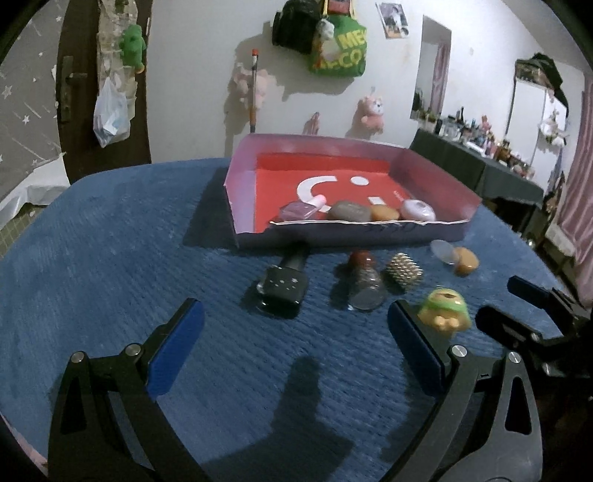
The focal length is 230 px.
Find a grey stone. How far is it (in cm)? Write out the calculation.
Position in the image: (350, 211)
Opposite edges: (329, 209), (371, 213)
Apparent size = √((371 − 329)² + (213 − 209)²) = 42 px
True size ≈ 5.0 cm
Distance = focal length × true size / apparent size = 230 × 5.0 / 42 = 27.4 cm
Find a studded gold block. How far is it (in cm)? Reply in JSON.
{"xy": [403, 273], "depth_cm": 18.3}
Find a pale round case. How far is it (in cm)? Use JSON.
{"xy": [419, 210], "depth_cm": 27.1}
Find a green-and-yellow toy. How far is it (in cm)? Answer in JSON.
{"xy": [445, 310], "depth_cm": 13.6}
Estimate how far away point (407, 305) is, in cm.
9.6
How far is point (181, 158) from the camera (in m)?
1.289
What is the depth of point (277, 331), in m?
0.152
